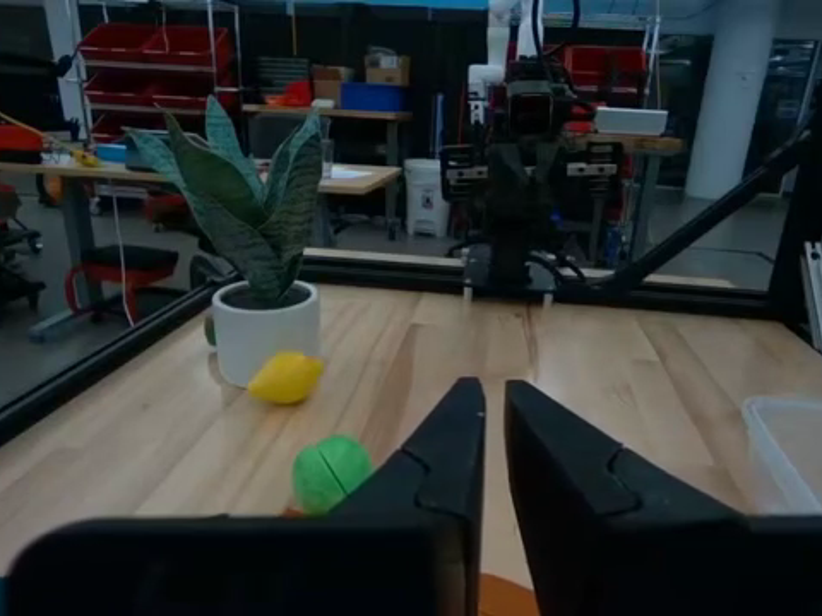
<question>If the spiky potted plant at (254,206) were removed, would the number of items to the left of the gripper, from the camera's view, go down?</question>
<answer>yes</answer>
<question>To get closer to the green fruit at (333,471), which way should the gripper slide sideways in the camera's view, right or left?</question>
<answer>left</answer>
